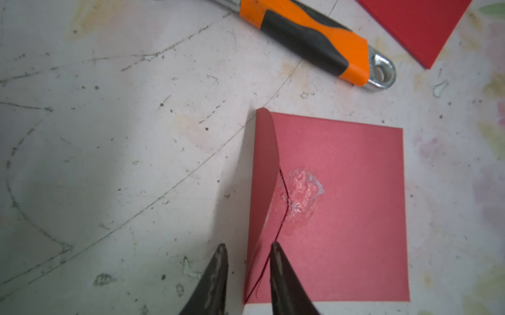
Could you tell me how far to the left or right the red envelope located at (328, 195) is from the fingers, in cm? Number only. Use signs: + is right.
5.2
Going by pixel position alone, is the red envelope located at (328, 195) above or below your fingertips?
above
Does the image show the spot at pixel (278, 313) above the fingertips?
no
